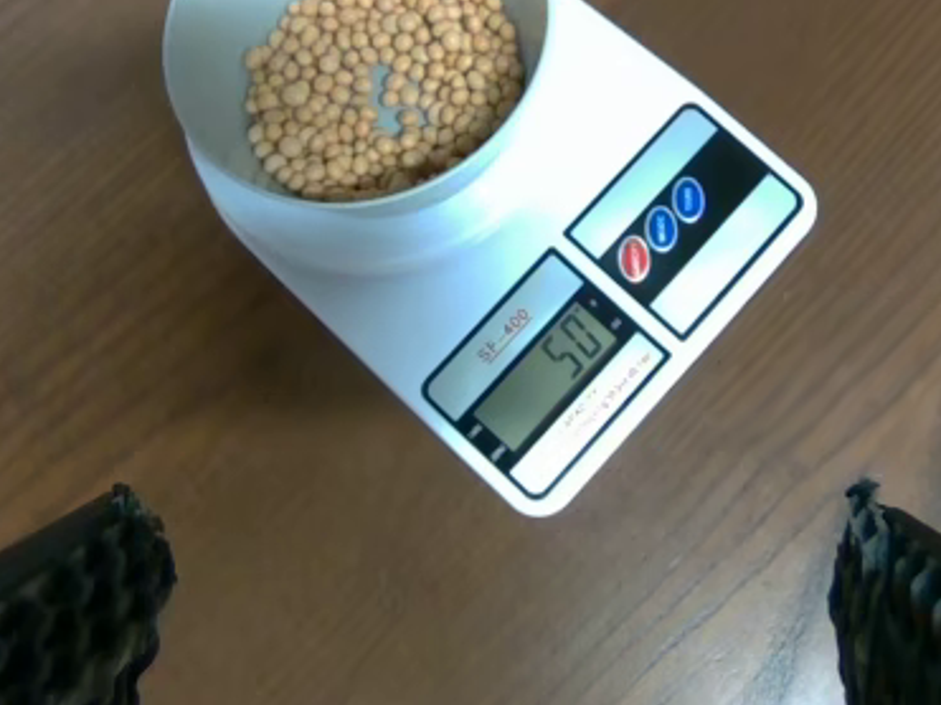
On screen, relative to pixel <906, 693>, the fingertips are higher.
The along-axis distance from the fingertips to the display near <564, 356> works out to 167 millimetres.
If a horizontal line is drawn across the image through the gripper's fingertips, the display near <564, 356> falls above it.
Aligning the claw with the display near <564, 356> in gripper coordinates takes 20 millimetres right and 81 millimetres down.
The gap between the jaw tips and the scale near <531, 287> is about 192 millimetres.
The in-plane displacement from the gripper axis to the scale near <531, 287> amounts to 9 millimetres right and 62 millimetres down.
